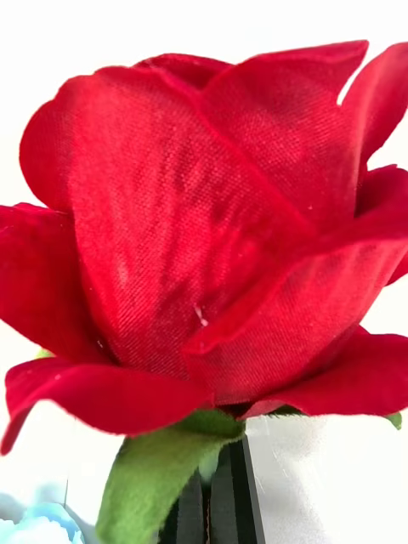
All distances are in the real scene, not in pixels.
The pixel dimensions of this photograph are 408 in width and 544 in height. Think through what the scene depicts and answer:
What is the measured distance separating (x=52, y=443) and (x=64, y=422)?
11mm

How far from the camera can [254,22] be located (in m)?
0.113

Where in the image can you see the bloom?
(205,230)

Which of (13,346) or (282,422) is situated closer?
(282,422)

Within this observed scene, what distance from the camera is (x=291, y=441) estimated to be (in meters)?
0.104

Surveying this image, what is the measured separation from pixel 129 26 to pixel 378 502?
0.185 m

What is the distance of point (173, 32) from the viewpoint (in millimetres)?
123

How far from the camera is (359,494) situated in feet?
0.321

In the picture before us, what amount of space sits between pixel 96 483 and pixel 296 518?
0.073 metres

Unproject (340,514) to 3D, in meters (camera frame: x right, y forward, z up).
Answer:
(0.042, 0.099, -0.072)

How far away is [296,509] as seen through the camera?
0.337 ft

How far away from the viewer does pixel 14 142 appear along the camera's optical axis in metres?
0.144

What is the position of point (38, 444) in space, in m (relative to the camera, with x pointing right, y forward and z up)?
(-0.066, 0.135, -0.070)

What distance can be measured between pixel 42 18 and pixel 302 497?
210mm

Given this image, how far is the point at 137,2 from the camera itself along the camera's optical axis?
0.422 feet

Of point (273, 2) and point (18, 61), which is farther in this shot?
point (18, 61)

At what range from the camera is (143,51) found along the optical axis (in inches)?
4.99

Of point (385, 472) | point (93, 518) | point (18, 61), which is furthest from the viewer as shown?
point (18, 61)
